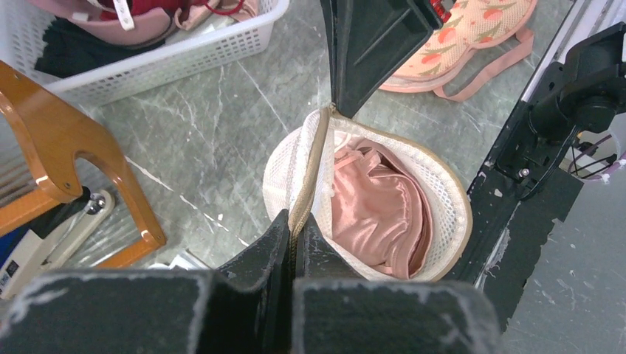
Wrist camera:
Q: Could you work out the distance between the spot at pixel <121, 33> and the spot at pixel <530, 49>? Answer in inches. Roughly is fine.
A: 22 in
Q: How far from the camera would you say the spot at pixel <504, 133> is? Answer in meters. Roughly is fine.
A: Close to 0.45 m.
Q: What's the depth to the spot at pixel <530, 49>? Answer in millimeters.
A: Looks like 472 mm.
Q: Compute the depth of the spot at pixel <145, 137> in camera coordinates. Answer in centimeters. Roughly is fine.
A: Around 45 cm.
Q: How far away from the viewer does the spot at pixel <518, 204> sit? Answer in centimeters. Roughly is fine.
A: 42 cm or so.
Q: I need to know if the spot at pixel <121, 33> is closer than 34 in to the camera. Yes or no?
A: Yes
